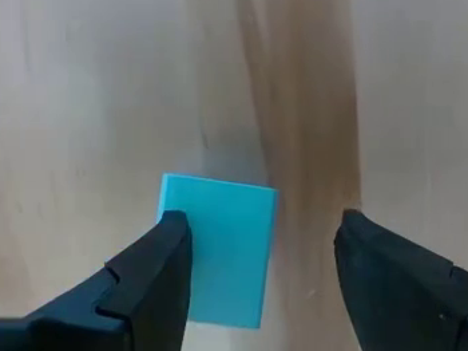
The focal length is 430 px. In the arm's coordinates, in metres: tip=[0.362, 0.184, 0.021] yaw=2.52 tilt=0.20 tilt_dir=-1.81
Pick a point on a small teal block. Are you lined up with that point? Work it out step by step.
Small teal block: pixel (218, 247)
Going straight down, the gripper lands at: (262, 234)
Offset right in the image: about -0.011 m
Offset up in the image: about -0.002 m
Image right, in the arm's axes = (cos(yaw), sin(yaw)) = (cos(2.52), sin(2.52)) = (-0.813, 0.582)
Image up, in the arm's axes = (-sin(yaw), cos(yaw)) = (-0.582, -0.813)
Move = offset right * image right + offset up * image up = -0.011 * (-0.813, 0.582) + (-0.002) * (-0.582, -0.813) = (0.010, -0.005) m
New position = tip + move = (0.362, 0.184) + (0.010, -0.005) = (0.372, 0.179) m
Length of the move = sqrt(0.010^2 + (-0.005)^2) = 0.011 m
Lined up (within 0.02 m)? 0.011 < 0.02, so yes
